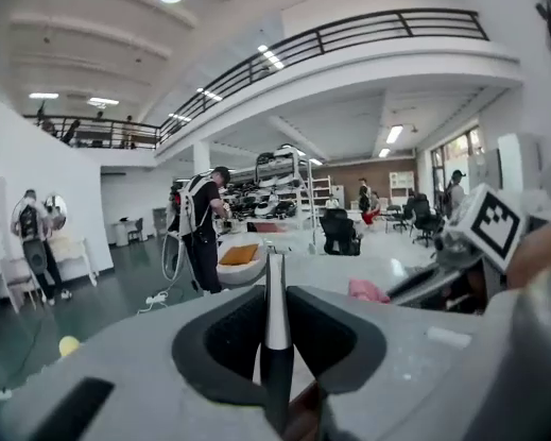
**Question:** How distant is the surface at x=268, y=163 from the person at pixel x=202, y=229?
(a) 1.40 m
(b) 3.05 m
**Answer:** a

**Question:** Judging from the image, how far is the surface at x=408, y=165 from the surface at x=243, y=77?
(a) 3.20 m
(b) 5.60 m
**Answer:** b

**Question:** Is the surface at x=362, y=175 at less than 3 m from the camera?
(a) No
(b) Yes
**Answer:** a

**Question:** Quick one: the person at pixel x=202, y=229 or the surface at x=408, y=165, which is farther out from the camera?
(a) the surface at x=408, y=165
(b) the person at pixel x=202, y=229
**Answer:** a

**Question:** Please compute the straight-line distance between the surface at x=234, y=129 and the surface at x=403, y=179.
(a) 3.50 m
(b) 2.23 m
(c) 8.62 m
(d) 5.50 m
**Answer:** d

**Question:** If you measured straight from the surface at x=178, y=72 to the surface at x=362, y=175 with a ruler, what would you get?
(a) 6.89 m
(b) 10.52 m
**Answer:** a

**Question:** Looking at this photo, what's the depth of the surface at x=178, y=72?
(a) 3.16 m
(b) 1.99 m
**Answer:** a

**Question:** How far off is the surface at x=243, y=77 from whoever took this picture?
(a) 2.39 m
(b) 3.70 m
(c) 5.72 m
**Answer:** a

